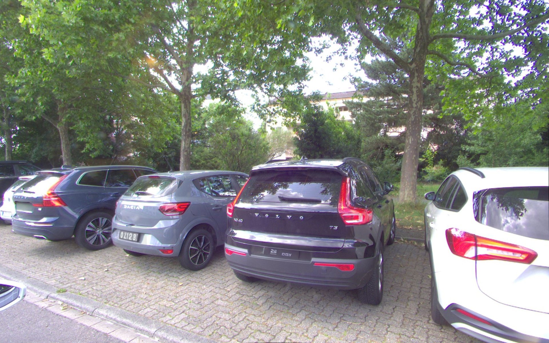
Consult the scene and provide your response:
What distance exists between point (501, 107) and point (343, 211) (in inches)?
526

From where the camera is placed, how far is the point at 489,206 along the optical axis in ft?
6.87

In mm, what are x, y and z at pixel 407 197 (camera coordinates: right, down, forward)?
(4024, 600, 8485)

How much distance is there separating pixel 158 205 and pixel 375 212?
2935 mm

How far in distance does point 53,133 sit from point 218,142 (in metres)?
16.6

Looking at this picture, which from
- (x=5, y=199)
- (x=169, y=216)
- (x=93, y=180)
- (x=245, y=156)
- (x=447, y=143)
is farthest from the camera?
(x=447, y=143)

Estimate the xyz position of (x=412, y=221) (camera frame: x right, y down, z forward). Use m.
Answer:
(3.50, 1.09, 7.15)

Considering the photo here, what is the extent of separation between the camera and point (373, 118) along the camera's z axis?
23043mm

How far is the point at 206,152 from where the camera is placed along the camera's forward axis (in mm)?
34176

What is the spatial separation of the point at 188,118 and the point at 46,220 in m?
8.57

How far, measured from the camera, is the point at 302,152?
52.5 ft

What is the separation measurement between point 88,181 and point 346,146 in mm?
11968

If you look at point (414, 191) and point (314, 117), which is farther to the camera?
point (314, 117)

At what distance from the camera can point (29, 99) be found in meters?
12.1

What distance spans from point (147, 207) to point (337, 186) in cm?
282

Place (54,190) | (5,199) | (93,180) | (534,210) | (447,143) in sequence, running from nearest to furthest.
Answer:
(534,210)
(54,190)
(93,180)
(5,199)
(447,143)

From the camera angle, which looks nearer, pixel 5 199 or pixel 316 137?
pixel 5 199

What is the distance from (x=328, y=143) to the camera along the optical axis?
1542 cm

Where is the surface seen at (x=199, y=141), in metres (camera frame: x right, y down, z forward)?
(-9.89, -4.40, 36.75)

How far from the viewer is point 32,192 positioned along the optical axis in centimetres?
517

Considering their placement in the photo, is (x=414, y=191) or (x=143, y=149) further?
(x=143, y=149)

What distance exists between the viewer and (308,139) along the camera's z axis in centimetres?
1466

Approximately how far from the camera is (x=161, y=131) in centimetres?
2322
